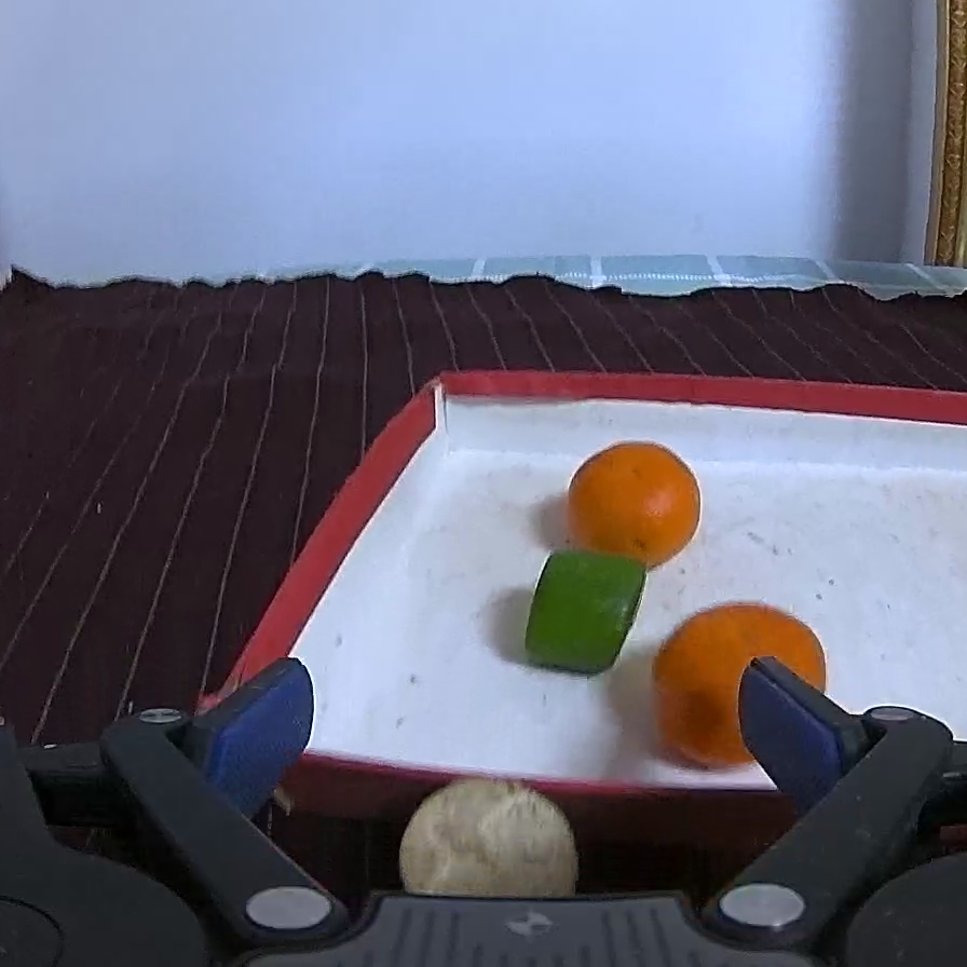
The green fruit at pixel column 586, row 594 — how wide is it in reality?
27 mm
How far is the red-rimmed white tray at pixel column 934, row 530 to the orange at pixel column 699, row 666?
145 mm
